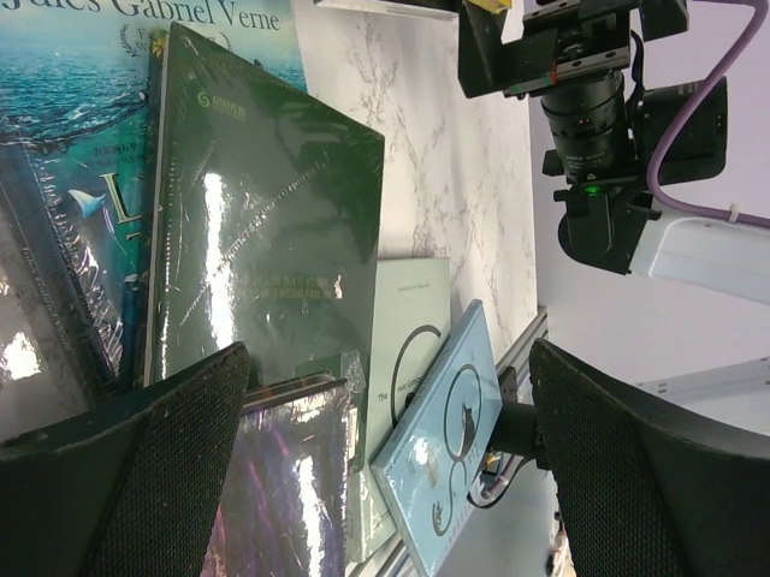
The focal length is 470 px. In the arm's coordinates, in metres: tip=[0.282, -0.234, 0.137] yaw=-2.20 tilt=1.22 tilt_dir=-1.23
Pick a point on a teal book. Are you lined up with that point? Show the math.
Teal book: at (413, 291)
Where the gripper would land if lowered straight down: (211, 336)
Gap right in the image: about 0.210 m
Gap up in the image: about 0.021 m
Image right, in the arm's axes = (cos(yaw), sin(yaw)) = (cos(-2.20), sin(-2.20)) = (-0.589, -0.808)
Image up, in the arm's axes = (-sin(yaw), cos(yaw)) = (0.808, -0.589)
Move = gap right * image right + gap up * image up = 0.210 * (-0.589, -0.808) + 0.021 * (0.808, -0.589) = (-0.107, -0.182) m
Target = tip + move = (0.282, -0.234) + (-0.107, -0.182) = (0.175, -0.416) m
Distance to move = sqrt((-0.107)^2 + (-0.182)^2) = 0.211 m
Lined up (within 0.02 m)? 0.211 >= 0.02, so no
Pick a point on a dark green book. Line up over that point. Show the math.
Dark green book: at (266, 228)
Where the gripper would land if lowered straight down: (211, 336)
Gap right in the image: about 0.028 m
Gap up in the image: about 0.049 m
Image right, in the arm's axes = (cos(yaw), sin(yaw)) = (cos(-2.20), sin(-2.20)) = (-0.589, -0.808)
Image up, in the arm's axes = (-sin(yaw), cos(yaw)) = (0.808, -0.589)
Move = gap right * image right + gap up * image up = 0.028 * (-0.589, -0.808) + 0.049 * (0.808, -0.589) = (0.023, -0.051) m
Target = tip + move = (0.282, -0.234) + (0.023, -0.051) = (0.305, -0.285) m
Distance to move = sqrt(0.023^2 + (-0.051)^2) = 0.056 m
Lined up before moving (within 0.02 m)? 0.056 >= 0.02, so no
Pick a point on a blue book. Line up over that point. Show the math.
Blue book: at (426, 465)
Where the gripper would land if lowered straight down: (211, 336)
Gap right in the image: about 0.216 m
Gap up in the image: about -0.124 m
Image right, in the arm's axes = (cos(yaw), sin(yaw)) = (cos(-2.20), sin(-2.20)) = (-0.589, -0.808)
Image up, in the arm's axes = (-sin(yaw), cos(yaw)) = (0.808, -0.589)
Move = gap right * image right + gap up * image up = 0.216 * (-0.589, -0.808) + (-0.124) * (0.808, -0.589) = (-0.227, -0.101) m
Target = tip + move = (0.282, -0.234) + (-0.227, -0.101) = (0.055, -0.335) m
Distance to move = sqrt((-0.227)^2 + (-0.101)^2) = 0.248 m
Lined up before moving (within 0.02 m)? 0.248 >= 0.02, so no
